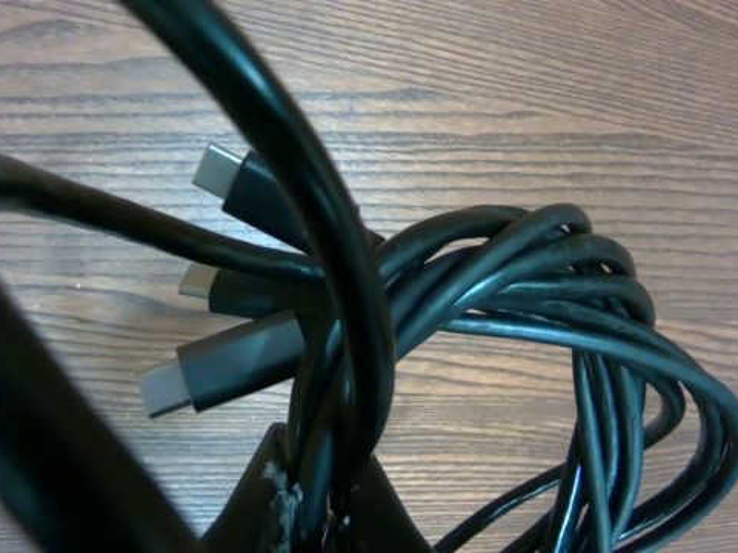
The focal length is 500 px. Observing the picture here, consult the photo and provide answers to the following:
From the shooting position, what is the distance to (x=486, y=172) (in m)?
0.30

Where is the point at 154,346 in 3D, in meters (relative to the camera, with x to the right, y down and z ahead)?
(-0.103, 0.033, 0.230)

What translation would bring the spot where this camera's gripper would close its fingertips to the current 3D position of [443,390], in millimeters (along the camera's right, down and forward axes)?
(50, 30, 190)

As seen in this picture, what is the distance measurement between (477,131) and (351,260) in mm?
254

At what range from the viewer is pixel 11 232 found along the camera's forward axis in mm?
210

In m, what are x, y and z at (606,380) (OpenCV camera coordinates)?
(0.051, 0.023, 0.113)

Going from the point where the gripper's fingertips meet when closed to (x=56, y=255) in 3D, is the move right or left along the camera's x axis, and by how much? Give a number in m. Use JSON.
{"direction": "left", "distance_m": 0.134}

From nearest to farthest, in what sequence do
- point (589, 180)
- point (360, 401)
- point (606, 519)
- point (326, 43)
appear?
point (360, 401) < point (606, 519) < point (326, 43) < point (589, 180)

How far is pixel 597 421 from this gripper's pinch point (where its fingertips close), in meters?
0.06

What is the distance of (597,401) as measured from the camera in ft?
0.38

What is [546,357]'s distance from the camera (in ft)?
1.02

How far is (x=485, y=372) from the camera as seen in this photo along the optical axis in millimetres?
294

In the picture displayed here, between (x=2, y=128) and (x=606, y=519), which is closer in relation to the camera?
(x=606, y=519)

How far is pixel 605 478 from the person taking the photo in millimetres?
119

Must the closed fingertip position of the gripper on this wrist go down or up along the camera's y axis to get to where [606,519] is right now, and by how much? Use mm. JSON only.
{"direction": "down", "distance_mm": 22}

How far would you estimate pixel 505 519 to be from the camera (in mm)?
299

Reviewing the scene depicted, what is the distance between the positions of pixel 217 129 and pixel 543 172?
0.636 feet

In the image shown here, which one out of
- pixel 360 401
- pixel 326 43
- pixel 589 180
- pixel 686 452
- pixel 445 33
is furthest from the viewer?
pixel 686 452

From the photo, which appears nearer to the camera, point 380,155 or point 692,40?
point 380,155

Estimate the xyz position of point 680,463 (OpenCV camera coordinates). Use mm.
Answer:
(205, 124, 346)

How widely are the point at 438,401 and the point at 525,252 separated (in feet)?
0.67

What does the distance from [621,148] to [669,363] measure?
271 mm

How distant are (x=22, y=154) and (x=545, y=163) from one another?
28.2 centimetres

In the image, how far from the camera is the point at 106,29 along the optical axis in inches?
8.93

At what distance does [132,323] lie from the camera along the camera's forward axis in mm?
227

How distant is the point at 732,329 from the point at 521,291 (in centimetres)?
35.1

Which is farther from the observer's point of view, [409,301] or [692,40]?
[692,40]
